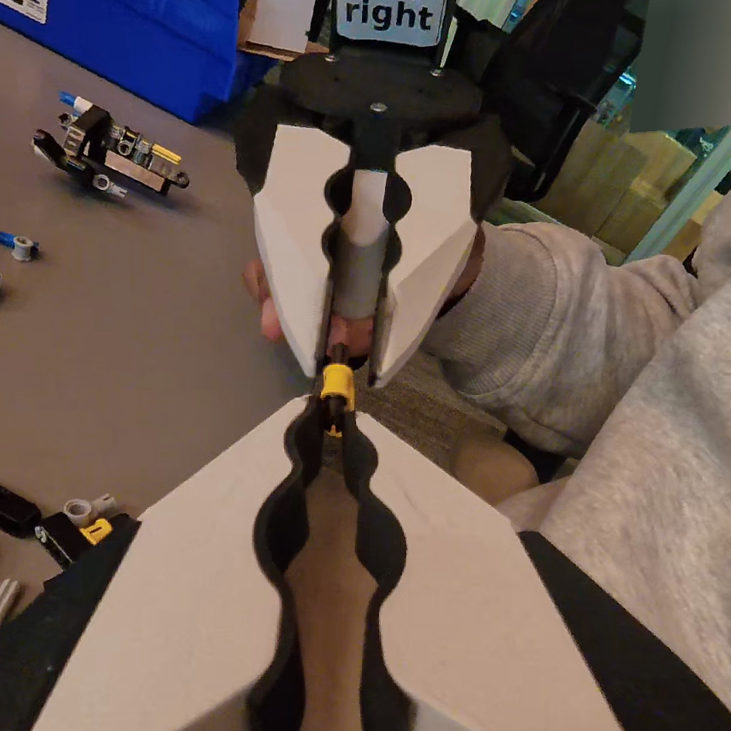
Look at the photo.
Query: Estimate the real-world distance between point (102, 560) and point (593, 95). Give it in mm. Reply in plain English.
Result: The distance separating point (102, 560) and point (593, 95) is roughly 2394 mm.
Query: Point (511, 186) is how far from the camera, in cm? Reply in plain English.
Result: Measured from the camera, point (511, 186) is 230.0 cm away.
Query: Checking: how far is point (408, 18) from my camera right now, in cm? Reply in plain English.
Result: From the lens, point (408, 18) is about 25.2 cm away.
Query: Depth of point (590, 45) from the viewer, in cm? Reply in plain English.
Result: Point (590, 45) is at a depth of 222.0 cm.
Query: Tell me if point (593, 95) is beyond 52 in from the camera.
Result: Yes.
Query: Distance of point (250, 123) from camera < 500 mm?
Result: Yes.
